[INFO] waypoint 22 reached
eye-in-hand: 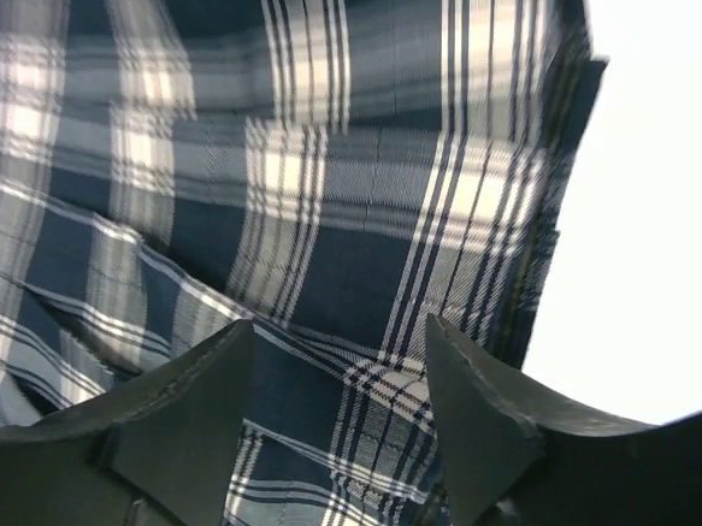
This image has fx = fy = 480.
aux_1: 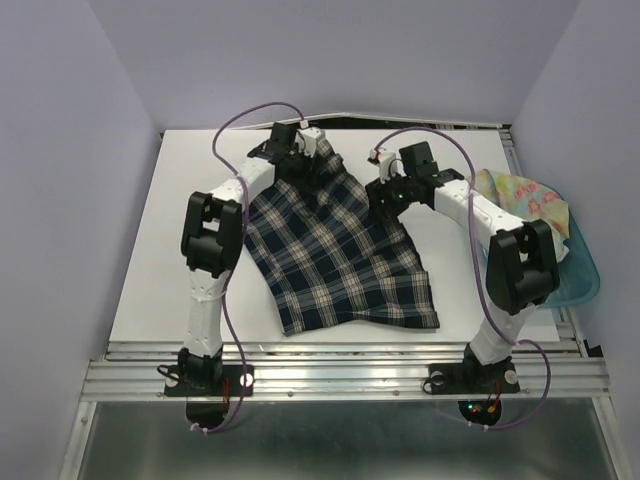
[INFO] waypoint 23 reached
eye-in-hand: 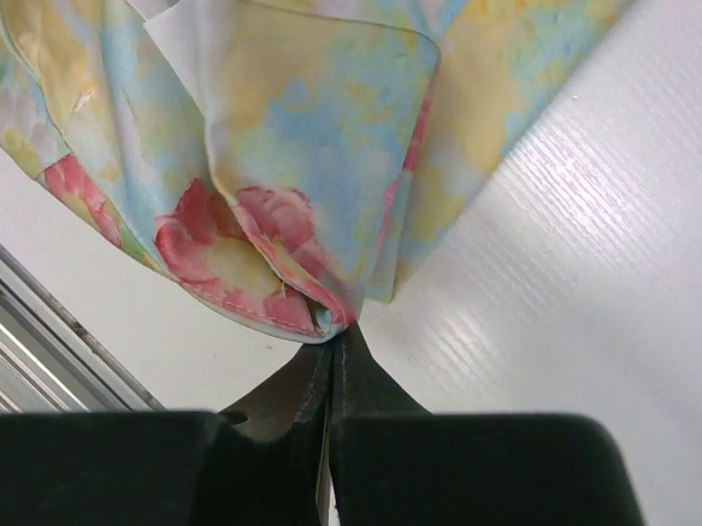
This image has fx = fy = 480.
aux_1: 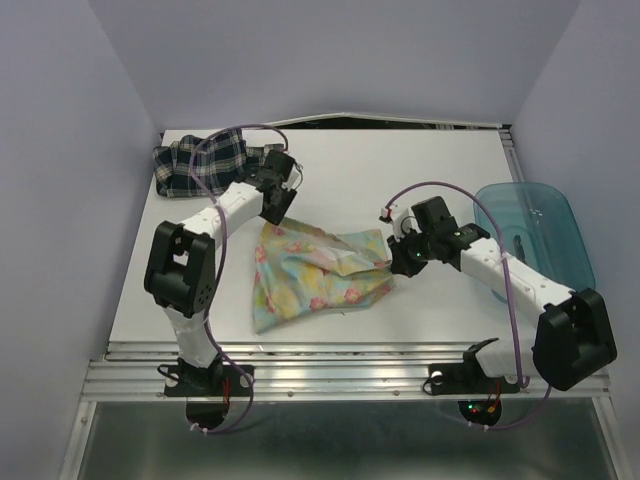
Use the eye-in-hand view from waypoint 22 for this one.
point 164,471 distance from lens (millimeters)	78
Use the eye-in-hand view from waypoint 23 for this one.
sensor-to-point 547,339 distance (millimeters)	212
